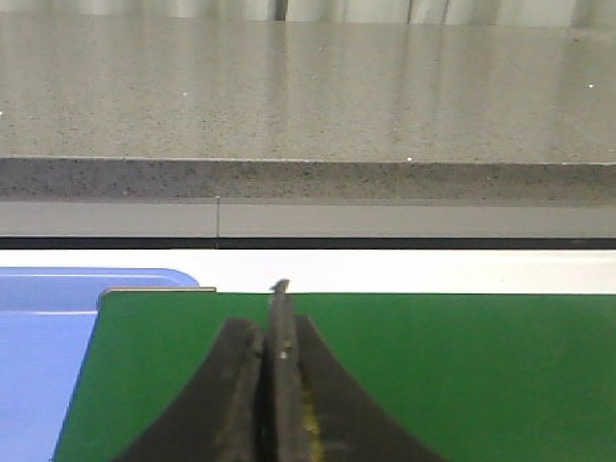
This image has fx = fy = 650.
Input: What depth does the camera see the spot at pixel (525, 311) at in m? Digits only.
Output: 0.445
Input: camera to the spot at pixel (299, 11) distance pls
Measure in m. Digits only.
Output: 1.115
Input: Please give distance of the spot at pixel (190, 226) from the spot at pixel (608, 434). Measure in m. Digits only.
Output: 0.392
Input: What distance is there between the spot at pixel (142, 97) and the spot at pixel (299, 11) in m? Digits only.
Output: 0.487
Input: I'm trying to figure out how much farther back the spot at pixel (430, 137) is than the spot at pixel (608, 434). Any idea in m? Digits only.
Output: 0.294
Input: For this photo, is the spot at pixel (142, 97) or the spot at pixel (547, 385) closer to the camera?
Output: spot at pixel (547, 385)
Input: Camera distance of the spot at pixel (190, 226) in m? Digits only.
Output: 0.619
